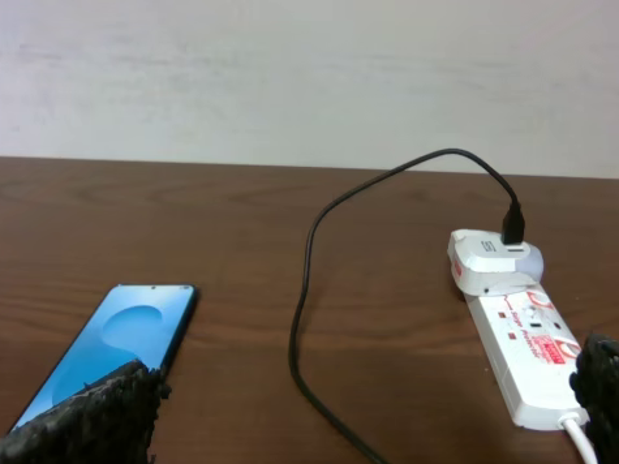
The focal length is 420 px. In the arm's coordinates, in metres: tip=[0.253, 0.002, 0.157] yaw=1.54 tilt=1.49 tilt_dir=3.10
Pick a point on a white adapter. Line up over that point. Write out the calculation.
White adapter: at (490, 254)
Spot straight below the gripper: below the picture
Error right in the picture: about 0.115 m
Error up in the picture: about 0.213 m
Picture right, in the arm's axes = (cos(yaw), sin(yaw)) = (cos(1.54), sin(1.54)) = (0.031, 1.000)
Picture up, in the arm's axes = (-sin(yaw), cos(yaw)) = (-1.000, 0.031)
Move = error right * picture right + error up * picture up = 0.115 * (0.031, 1.000) + 0.213 * (-1.000, 0.031) = (-0.209, 0.122) m
Goal = tip + move = (0.253, 0.002) + (-0.209, 0.122) = (0.044, 0.124) m
Length of the move = sqrt((-0.209)^2 + 0.122^2) = 0.242 m
Lined up already (within 0.02 m)? 0.242 >= 0.02, so no
